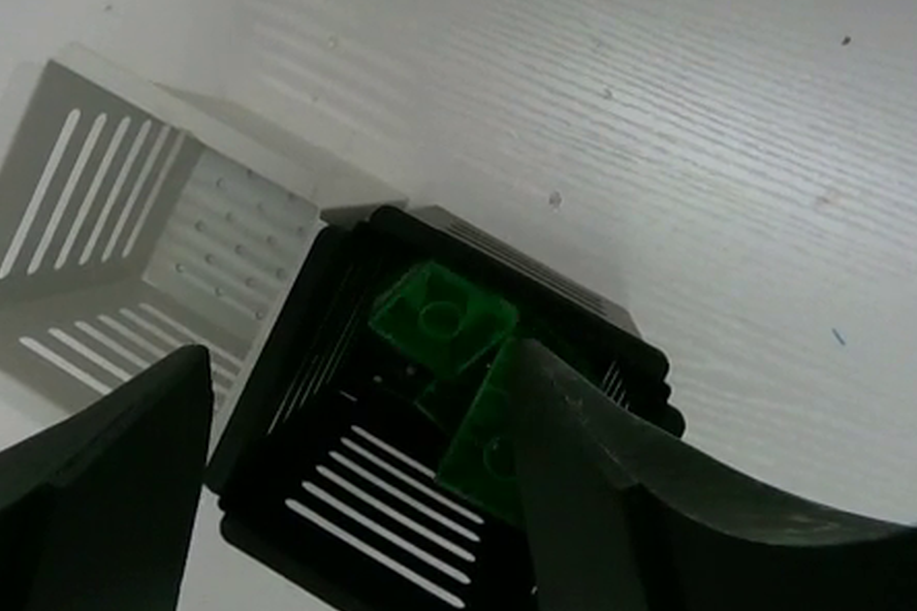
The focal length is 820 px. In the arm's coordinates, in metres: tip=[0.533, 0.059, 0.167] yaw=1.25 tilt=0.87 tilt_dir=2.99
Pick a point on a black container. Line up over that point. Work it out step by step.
Black container: pixel (327, 459)
Where the gripper would land: (432, 310)
Offset right in the picture ≈ -0.028 m
Offset up in the picture ≈ -0.041 m
Picture right, in the arm's axes = (cos(yaw), sin(yaw)) = (cos(1.25), sin(1.25)) = (0.315, 0.949)
Picture up, in the arm's axes = (-sin(yaw), cos(yaw)) = (-0.949, 0.315)
Move = offset right × picture right + offset up × picture up = -0.028 × (0.315, 0.949) + (-0.041) × (-0.949, 0.315) = (0.030, -0.039) m
New position = tip + move = (0.533, 0.059) + (0.030, -0.039) = (0.563, 0.020) m
Distance to move = √(0.030² + (-0.039)²) = 0.049 m
Already lined up (within 0.02 m)? 0.049 ≥ 0.02, so no
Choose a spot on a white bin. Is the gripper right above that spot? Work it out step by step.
White bin: pixel (139, 221)
Where the gripper would land: (432, 310)
Offset right in the picture ≈ -0.102 m
Offset up in the picture ≈ 0.027 m
Picture right, in the arm's axes = (cos(yaw), sin(yaw)) = (cos(1.25), sin(1.25)) = (0.315, 0.949)
Picture up, in the arm's axes = (-sin(yaw), cos(yaw)) = (-0.949, 0.315)
Move = offset right × picture right + offset up × picture up = -0.102 × (0.315, 0.949) + 0.027 × (-0.949, 0.315) = (-0.058, -0.088) m
New position = tip + move = (0.533, 0.059) + (-0.058, -0.088) = (0.475, -0.029) m
Distance to move = √((-0.058)² + (-0.088)²) = 0.105 m
Lined up (within 0.02 m)? 0.105 ≥ 0.02, so no
